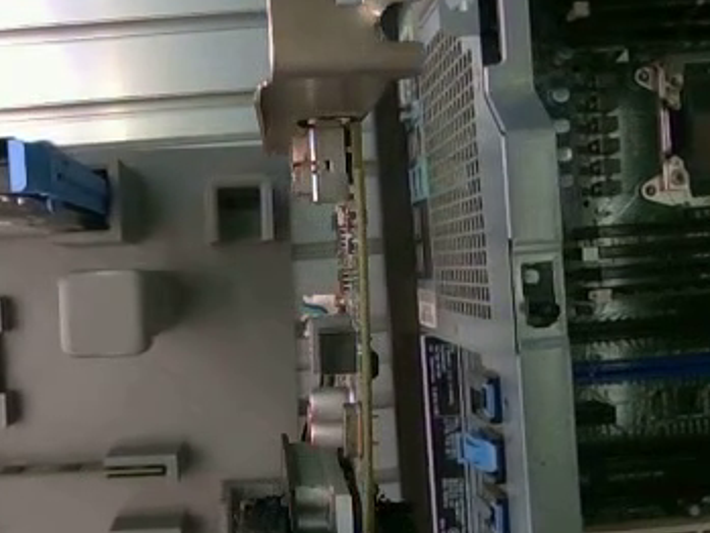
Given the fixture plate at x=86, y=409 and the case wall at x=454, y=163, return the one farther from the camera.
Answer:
Of the two, the fixture plate at x=86, y=409 and the case wall at x=454, y=163, the farther is the fixture plate.
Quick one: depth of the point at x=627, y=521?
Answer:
The point at x=627, y=521 lies at roughly 40.3 cm from the camera.
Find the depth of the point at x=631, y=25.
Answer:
Measured from the camera, the point at x=631, y=25 is 40.5 cm away.
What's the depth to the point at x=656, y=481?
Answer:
The image puts the point at x=656, y=481 at a depth of 40.7 cm.
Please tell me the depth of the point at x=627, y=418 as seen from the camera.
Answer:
In camera coordinates, the point at x=627, y=418 has a depth of 40.6 cm.
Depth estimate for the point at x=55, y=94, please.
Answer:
The point at x=55, y=94 is at a depth of 39.6 cm.
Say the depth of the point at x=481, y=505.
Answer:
Looking through the camera, the point at x=481, y=505 is about 38.1 cm away.
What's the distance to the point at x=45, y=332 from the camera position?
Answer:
The distance from the camera to the point at x=45, y=332 comes out to 38.7 cm.
